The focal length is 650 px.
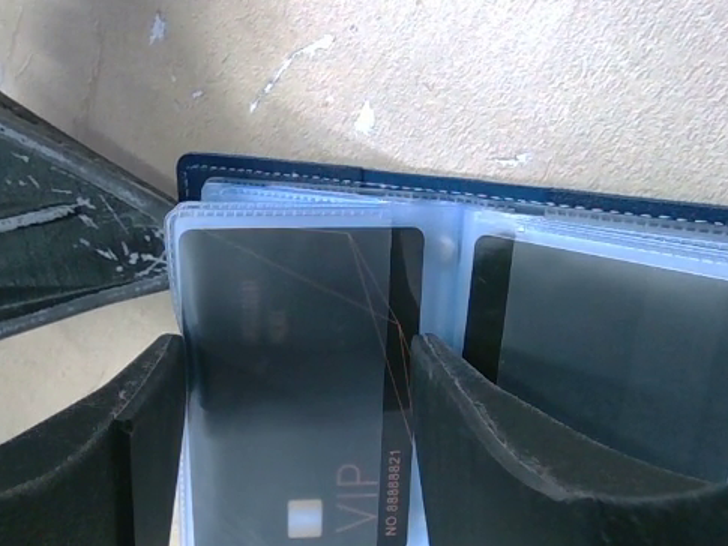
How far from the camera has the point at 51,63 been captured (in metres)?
0.204

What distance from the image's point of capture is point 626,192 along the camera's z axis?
0.135 metres

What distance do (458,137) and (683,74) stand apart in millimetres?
45

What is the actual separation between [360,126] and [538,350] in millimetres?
66

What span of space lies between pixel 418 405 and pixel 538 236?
0.143ft

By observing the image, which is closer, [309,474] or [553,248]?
[553,248]

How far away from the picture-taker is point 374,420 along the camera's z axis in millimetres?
153

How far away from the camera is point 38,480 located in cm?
6.6

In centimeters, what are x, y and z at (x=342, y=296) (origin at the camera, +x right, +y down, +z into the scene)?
(-0.5, 0.5, 14.5)

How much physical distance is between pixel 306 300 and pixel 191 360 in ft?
0.097

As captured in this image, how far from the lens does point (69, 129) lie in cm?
20.7

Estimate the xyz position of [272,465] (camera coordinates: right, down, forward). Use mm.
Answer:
(-22, 46, 153)

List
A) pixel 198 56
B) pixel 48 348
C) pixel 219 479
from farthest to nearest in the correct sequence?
1. pixel 48 348
2. pixel 198 56
3. pixel 219 479

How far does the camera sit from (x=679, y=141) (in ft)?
0.422

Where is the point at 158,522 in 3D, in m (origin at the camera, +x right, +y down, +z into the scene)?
(-0.036, 0.044, 0.112)

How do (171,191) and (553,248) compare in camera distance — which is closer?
(553,248)

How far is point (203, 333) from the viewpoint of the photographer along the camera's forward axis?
14.3cm

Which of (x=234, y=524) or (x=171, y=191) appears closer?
(x=234, y=524)

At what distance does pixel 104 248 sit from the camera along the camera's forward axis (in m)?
0.143

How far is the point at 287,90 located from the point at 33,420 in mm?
184

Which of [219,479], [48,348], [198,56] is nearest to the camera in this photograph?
[219,479]

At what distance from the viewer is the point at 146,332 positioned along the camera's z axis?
0.212 meters

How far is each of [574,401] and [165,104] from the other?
135 millimetres
